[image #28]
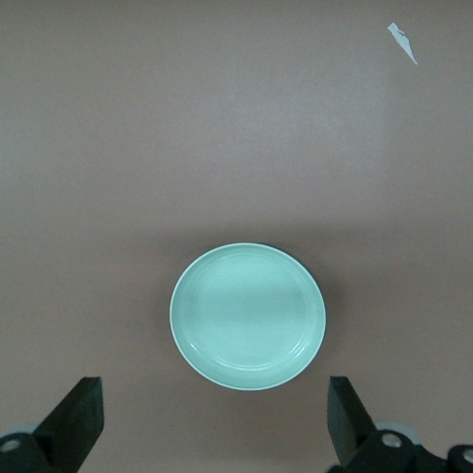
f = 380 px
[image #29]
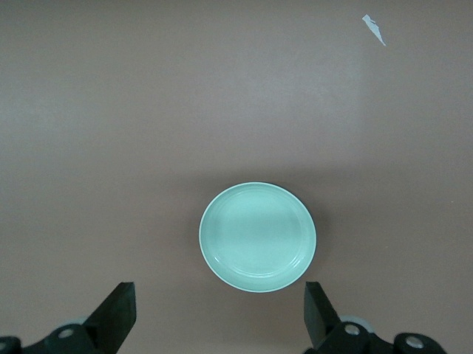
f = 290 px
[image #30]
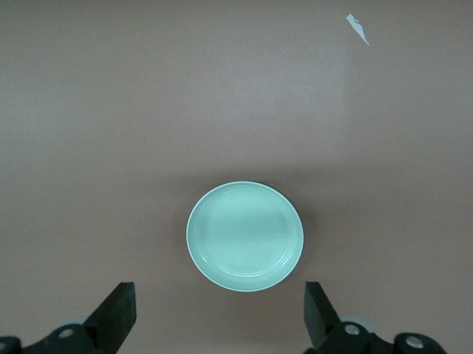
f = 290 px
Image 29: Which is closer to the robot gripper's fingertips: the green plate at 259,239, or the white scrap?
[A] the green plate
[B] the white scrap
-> [A]
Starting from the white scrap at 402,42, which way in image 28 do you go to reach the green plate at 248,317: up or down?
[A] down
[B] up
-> [A]
